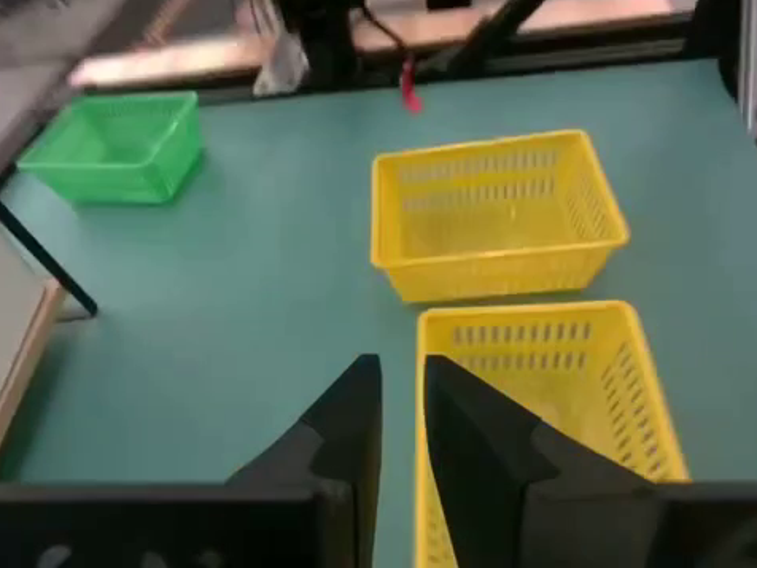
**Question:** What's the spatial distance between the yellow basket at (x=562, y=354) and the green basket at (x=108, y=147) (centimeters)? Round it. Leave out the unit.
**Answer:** 50

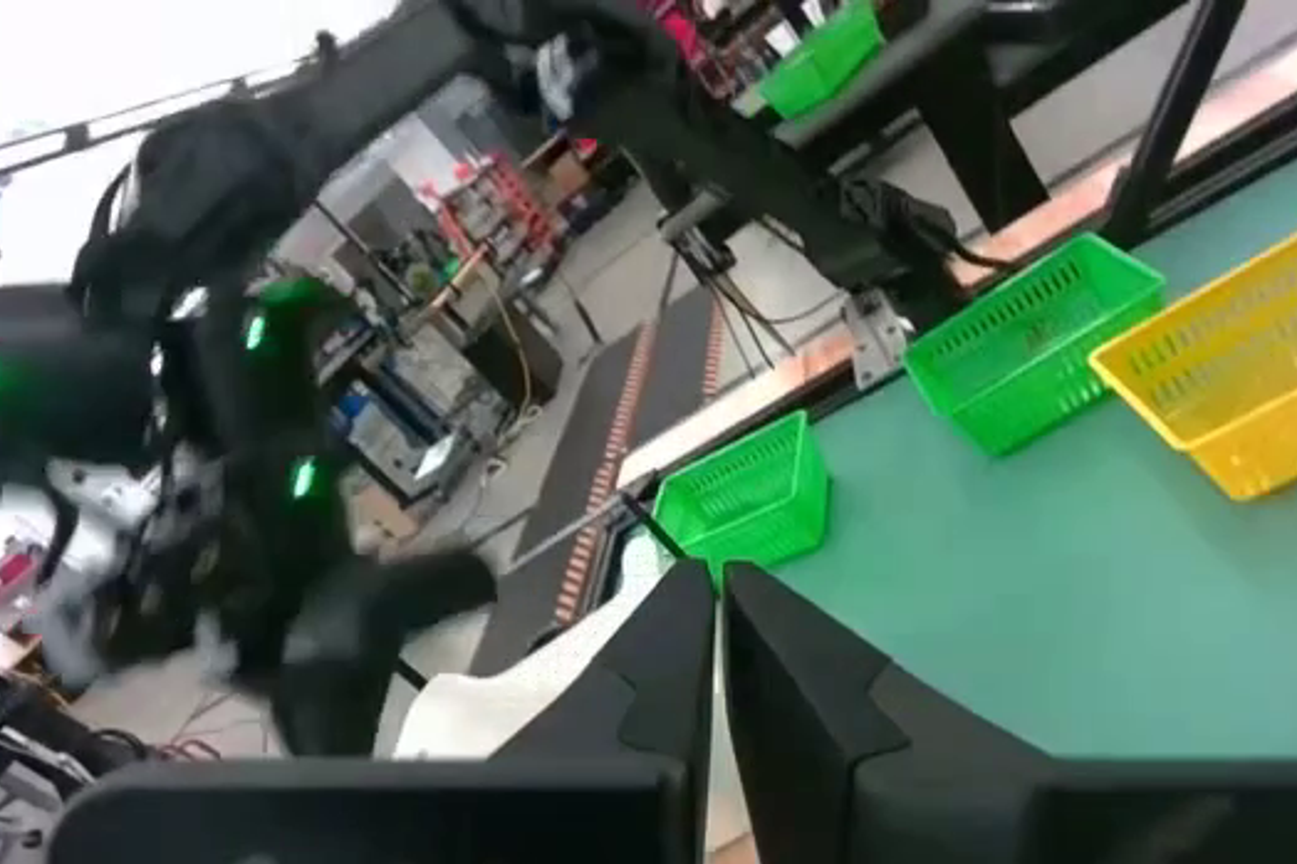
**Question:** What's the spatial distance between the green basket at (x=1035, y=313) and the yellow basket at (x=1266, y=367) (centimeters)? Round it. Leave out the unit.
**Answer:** 17

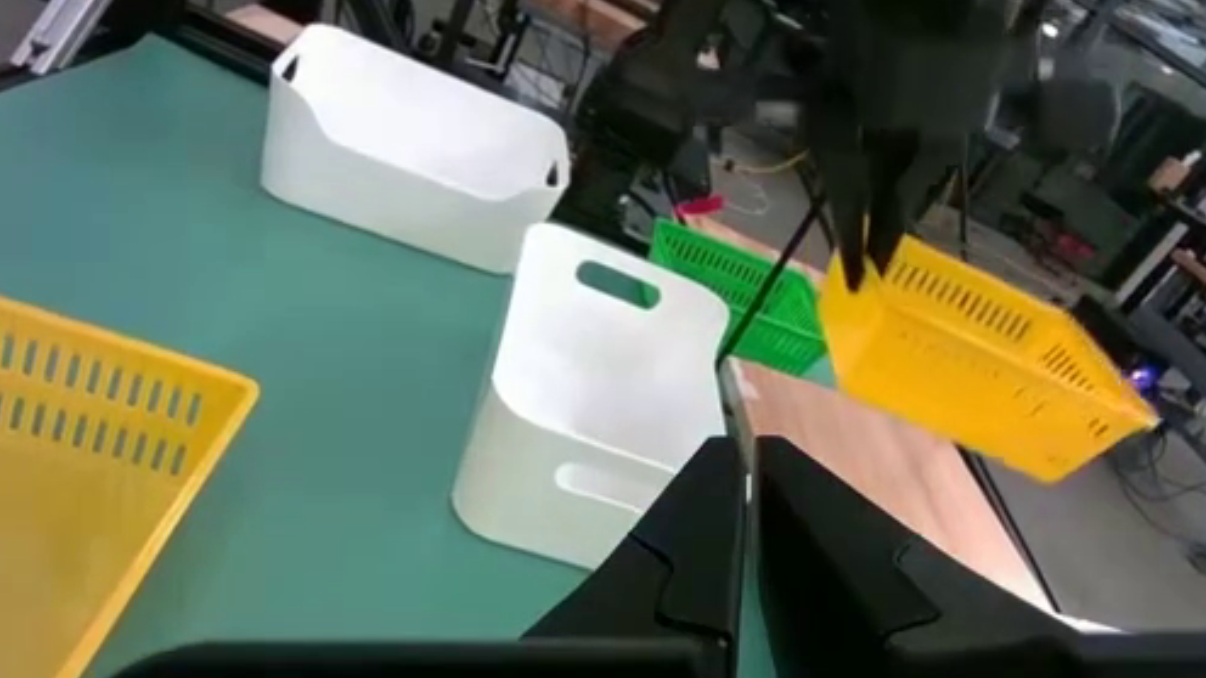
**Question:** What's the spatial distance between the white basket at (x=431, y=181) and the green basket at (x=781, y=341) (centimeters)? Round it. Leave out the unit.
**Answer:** 26

